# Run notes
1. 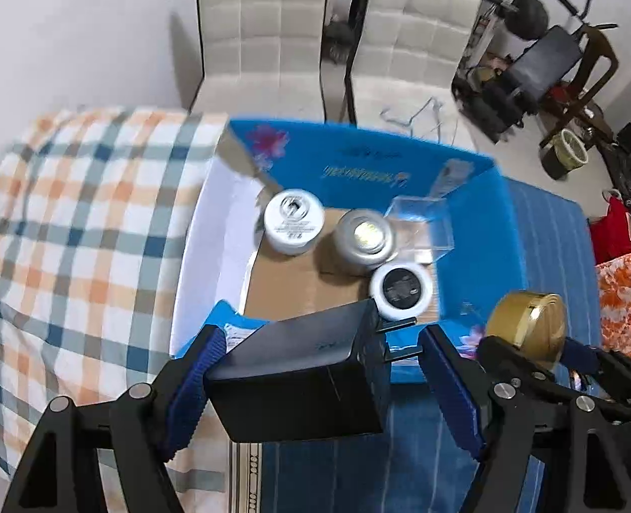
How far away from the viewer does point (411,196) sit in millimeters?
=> about 354 mm
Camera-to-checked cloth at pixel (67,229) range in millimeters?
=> about 353 mm
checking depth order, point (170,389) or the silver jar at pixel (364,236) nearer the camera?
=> point (170,389)
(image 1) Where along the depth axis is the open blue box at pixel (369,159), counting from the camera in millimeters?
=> about 346 mm
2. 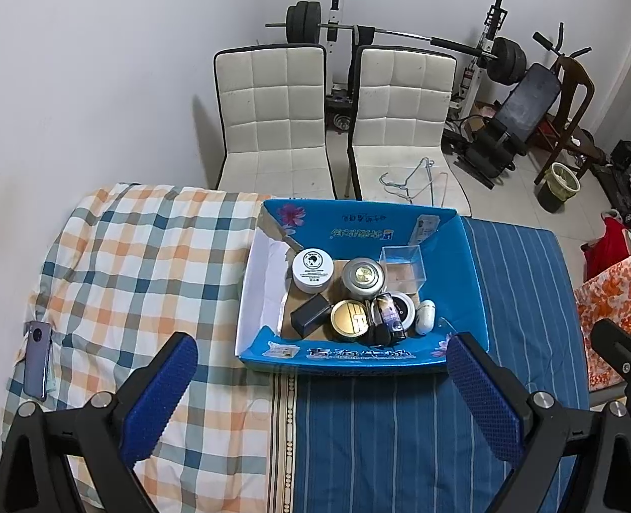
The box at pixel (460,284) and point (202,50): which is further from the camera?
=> point (202,50)
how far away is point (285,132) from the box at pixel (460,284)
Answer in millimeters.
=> about 932 mm
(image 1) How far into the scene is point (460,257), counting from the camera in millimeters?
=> about 361 mm
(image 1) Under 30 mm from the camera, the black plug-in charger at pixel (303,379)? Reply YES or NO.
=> NO
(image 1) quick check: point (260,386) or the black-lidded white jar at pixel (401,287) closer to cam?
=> point (260,386)
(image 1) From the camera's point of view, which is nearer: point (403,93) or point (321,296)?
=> point (321,296)
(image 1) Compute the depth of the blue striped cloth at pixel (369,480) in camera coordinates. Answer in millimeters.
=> about 299 mm
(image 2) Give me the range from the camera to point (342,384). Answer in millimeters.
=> about 453 mm
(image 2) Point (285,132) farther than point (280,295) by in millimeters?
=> about 616 mm
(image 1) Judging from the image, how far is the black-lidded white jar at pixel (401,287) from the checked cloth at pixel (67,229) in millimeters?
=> about 480 mm
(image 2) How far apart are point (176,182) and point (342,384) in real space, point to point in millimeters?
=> about 991 mm
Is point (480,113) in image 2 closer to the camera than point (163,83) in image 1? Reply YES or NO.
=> NO
